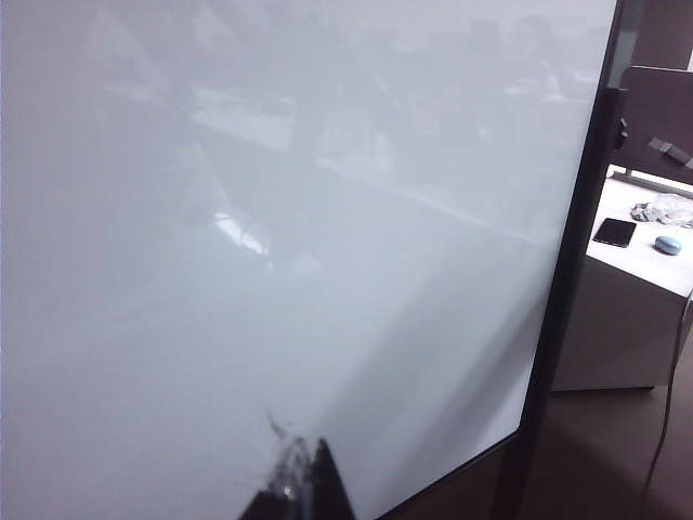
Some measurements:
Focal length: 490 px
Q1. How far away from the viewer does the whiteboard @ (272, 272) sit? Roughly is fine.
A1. It's roughly 14in from the lens.

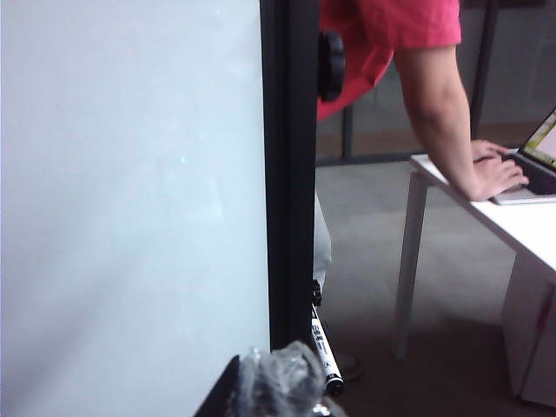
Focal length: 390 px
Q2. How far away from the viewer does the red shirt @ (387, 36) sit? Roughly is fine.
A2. It's roughly 27in from the lens.

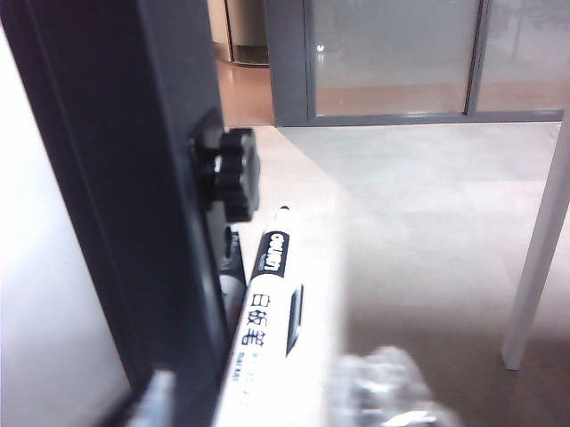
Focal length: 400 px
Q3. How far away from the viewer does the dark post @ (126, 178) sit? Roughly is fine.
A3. It's roughly 3in from the lens.

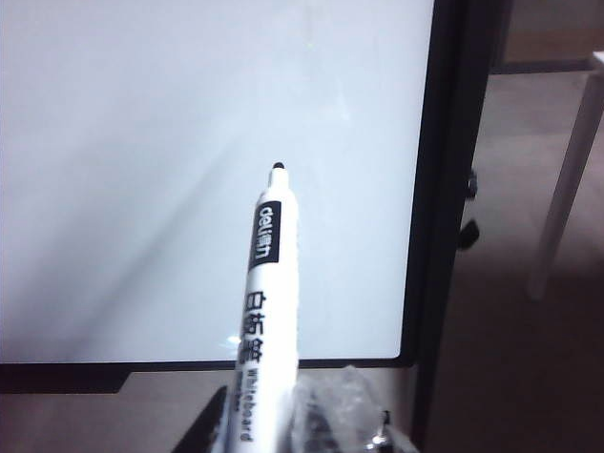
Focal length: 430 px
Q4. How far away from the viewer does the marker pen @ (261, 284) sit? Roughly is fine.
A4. It's roughly 5in from the lens.

